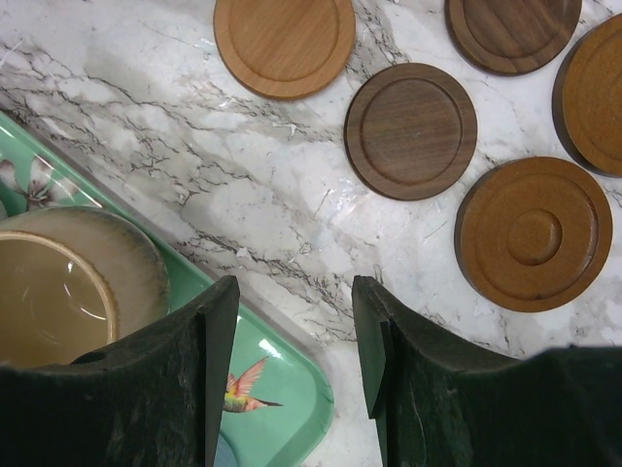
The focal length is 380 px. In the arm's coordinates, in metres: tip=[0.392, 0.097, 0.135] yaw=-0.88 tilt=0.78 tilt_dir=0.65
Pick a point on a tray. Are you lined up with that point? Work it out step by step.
Tray: at (266, 437)
Where the gripper would land if lowered vertically: (293, 244)
Gap right in the picture ≈ -0.020 m
Gap up in the picture ≈ -0.144 m
Picture right, in the arm's axes = (cos(yaw), sin(yaw)) = (cos(-0.88), sin(-0.88)) = (0.637, -0.771)
Picture up, in the arm's axes = (-sin(yaw), cos(yaw)) = (0.771, 0.637)
Move = gap right × picture right + gap up × picture up = -0.020 × (0.637, -0.771) + (-0.144) × (0.771, 0.637) = (-0.124, -0.076) m
New position = tip + move = (0.392, 0.097) + (-0.124, -0.076) = (0.268, 0.021) m
Distance to move = √((-0.124)² + (-0.076)²) = 0.145 m
Lined up (within 0.02 m)? 0.145 ≥ 0.02, so no
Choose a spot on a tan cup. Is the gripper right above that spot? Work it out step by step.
Tan cup: at (56, 292)
Where the gripper would land if lowered vertically: (293, 244)
Gap right in the picture ≈ -0.145 m
Gap up in the picture ≈ -0.025 m
Picture right, in the arm's axes = (cos(yaw), sin(yaw)) = (cos(-0.88), sin(-0.88)) = (0.637, -0.771)
Picture up, in the arm's axes = (-sin(yaw), cos(yaw)) = (0.771, 0.637)
Move = gap right × picture right + gap up × picture up = -0.145 × (0.637, -0.771) + (-0.025) × (0.771, 0.637) = (-0.112, 0.096) m
New position = tip + move = (0.392, 0.097) + (-0.112, 0.096) = (0.280, 0.193) m
Distance to move = √((-0.112)² + 0.096²) = 0.148 m
Lined up (within 0.02 m)? 0.148 ≥ 0.02, so no
